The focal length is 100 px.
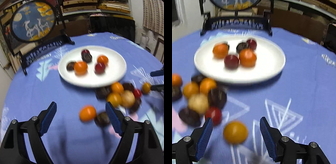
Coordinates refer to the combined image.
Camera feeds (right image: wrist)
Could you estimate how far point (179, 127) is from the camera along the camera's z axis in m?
0.14

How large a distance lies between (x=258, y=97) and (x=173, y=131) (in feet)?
0.60

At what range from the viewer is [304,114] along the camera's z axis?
0.19 metres

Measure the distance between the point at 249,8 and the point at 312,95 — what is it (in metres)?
0.52

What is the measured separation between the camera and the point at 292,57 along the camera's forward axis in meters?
0.35

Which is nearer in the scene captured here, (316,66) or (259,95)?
(259,95)

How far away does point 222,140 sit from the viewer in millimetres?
138

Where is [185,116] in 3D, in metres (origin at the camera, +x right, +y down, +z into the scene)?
(-0.106, 0.053, 0.129)

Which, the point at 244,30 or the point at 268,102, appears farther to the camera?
the point at 244,30

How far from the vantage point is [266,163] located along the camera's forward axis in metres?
0.12

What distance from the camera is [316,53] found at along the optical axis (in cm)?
41.1

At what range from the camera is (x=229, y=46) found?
30.0 centimetres

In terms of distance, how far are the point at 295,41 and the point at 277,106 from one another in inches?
17.36

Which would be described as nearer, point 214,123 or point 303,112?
point 214,123

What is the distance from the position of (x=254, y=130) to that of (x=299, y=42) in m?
0.51

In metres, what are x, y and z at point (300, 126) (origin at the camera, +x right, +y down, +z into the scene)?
(0.092, 0.081, 0.169)

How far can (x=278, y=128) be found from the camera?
0.17 meters
